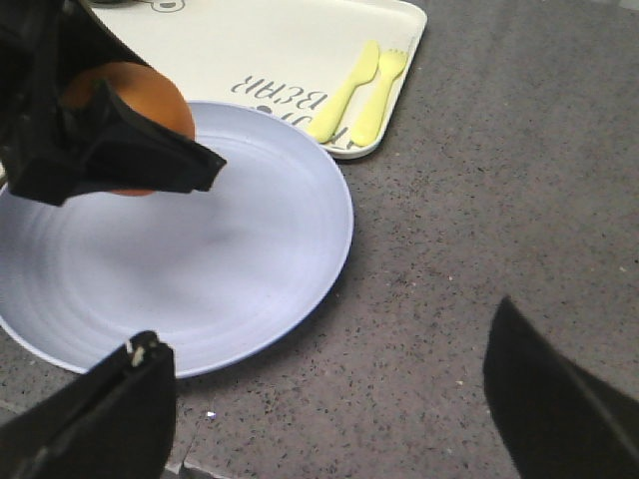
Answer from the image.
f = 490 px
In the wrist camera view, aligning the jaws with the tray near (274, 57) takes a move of 4.7 cm to the left and 5.8 cm up.
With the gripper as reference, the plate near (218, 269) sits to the left.
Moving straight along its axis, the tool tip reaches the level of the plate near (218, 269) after 19.1 cm.
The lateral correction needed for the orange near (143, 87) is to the left.
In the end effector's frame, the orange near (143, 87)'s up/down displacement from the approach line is 5.0 cm up.
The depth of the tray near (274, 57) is 48.0 cm.
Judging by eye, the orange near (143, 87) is 25.1 cm from the camera.
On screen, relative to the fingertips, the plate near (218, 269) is higher.
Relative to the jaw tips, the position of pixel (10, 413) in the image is lower.
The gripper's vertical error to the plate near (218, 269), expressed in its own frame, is 6.6 cm down.
